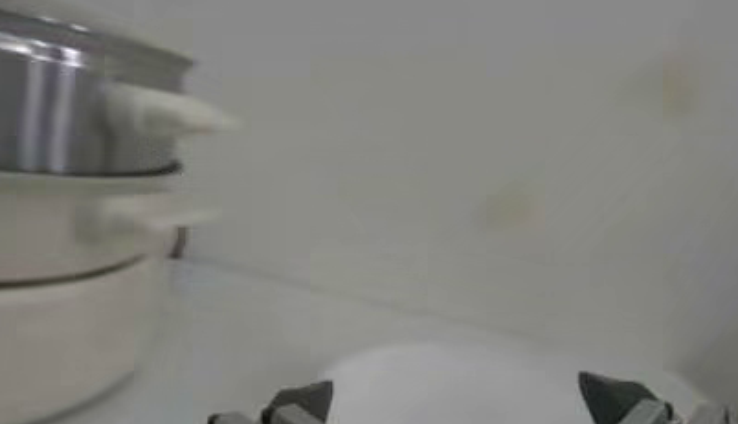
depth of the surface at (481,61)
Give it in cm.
68.0 cm.
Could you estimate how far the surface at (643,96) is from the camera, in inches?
26.5 in.
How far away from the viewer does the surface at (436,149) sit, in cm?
69.4 cm.
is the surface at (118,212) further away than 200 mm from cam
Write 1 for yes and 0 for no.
1
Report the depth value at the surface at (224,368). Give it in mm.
479 mm.
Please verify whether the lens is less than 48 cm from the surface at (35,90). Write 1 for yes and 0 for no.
1
